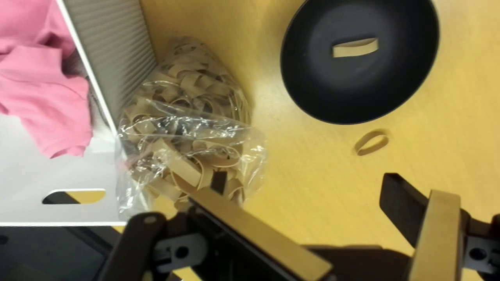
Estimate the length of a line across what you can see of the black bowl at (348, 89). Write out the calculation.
True size ≈ 17.6 cm
Edge pixels: (281, 62), (433, 62)
Size in pixels = 433 - 281 = 152 px
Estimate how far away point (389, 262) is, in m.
0.088
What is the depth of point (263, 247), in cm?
8.4
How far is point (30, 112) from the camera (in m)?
0.331
